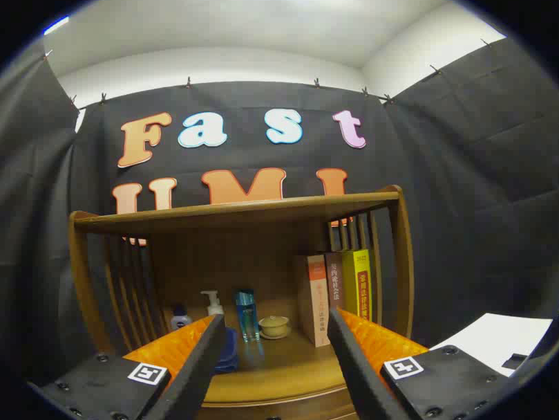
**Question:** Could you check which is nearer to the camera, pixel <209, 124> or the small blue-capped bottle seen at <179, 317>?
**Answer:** The small blue-capped bottle seen at <179, 317>

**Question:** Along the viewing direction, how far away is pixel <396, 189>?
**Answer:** Approximately 39 centimetres

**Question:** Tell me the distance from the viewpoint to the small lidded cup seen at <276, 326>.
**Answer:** Approximately 53 centimetres

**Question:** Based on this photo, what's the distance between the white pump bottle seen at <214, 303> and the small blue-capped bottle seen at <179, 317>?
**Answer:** Approximately 12 centimetres

